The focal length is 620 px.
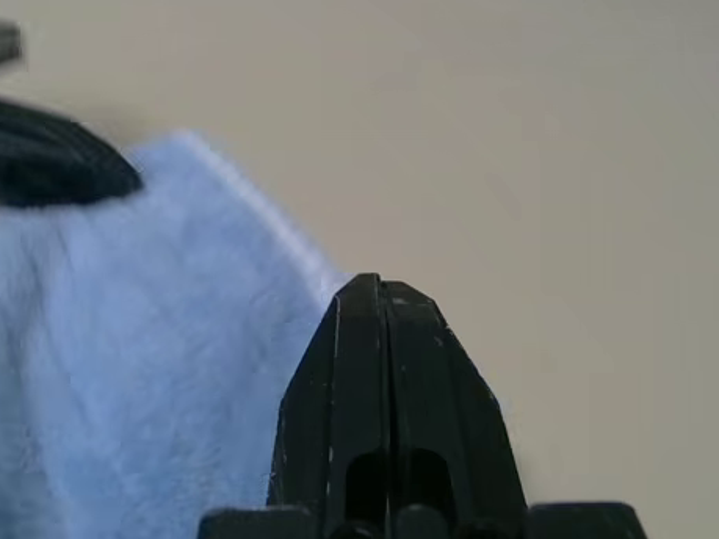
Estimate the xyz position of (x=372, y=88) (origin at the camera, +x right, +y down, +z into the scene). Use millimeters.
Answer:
(7, -95, 322)

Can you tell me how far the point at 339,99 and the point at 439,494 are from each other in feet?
0.860

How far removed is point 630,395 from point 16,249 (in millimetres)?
179

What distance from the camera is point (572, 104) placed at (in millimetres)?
308

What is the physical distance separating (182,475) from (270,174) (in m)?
0.147

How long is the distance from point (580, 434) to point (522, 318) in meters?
0.042

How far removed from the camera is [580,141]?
27.9 cm

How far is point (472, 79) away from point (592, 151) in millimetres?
86

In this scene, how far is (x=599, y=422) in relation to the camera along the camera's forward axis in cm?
16.7

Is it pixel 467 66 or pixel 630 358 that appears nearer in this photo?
pixel 630 358

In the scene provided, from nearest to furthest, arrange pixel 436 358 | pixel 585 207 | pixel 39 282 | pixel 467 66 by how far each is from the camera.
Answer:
pixel 436 358
pixel 39 282
pixel 585 207
pixel 467 66

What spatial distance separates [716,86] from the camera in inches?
12.71

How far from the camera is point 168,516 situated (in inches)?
5.22

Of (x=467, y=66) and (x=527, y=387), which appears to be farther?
(x=467, y=66)

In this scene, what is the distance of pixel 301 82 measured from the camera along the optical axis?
328mm

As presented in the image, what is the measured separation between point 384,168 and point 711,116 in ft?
0.530

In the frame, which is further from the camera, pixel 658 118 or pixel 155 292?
pixel 658 118

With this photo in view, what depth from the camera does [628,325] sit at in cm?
19.4

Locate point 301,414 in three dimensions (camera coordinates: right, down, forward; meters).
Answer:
(-0.008, 0.020, 0.085)

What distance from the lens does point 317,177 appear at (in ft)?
0.838

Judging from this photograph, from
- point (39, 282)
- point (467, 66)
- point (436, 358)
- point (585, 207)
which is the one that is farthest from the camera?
point (467, 66)

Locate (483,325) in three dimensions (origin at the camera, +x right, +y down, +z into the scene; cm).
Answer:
(3.8, 1.7, 19.2)

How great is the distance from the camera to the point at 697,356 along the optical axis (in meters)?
0.184
